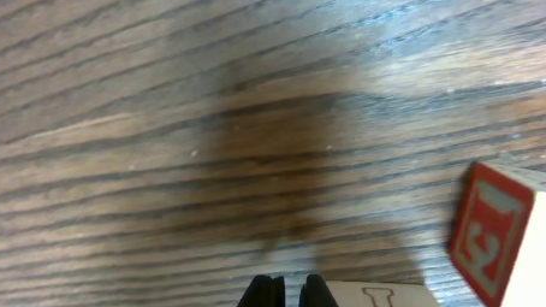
Operator: I need the actual distance from pixel 194,94 to pixel 241,271, not the on-screen one. Use m.
Robot: 0.053
Operator: Kindly provide the distance between pixel 173,99 and pixel 506,83. Use m.
Robot: 0.089
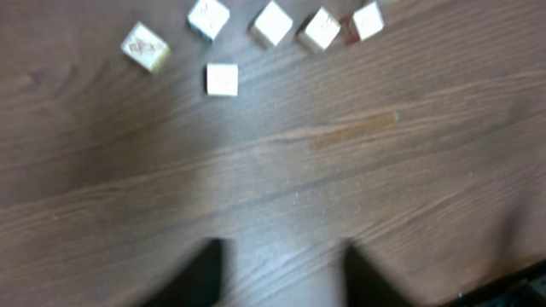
Operator: I need the actual distance from pixel 465,290 to pixel 291,267, not the on-screen one. Use m.
Robot: 0.342
Operator: Kindly provide the distance between pixel 194,48 and pixel 113,212. Use m.
Robot: 0.202
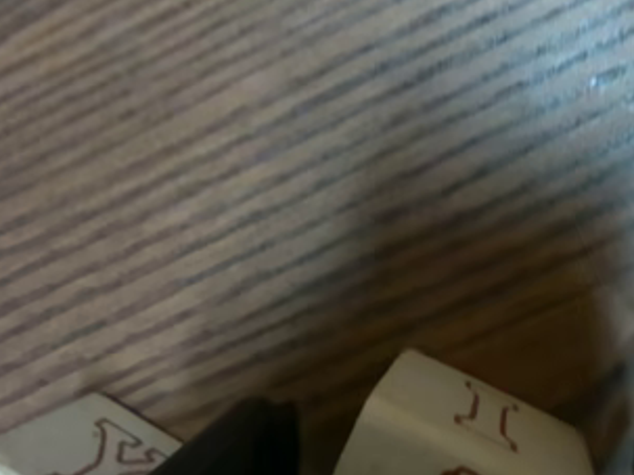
Operator: I need the actual distance from pixel 469,201 to pixel 199,277, not the on-screen one. Use m.
Robot: 0.047
Operator: Kindly provide the distance between pixel 509,281 and pixel 168,164. Use m.
Robot: 0.060
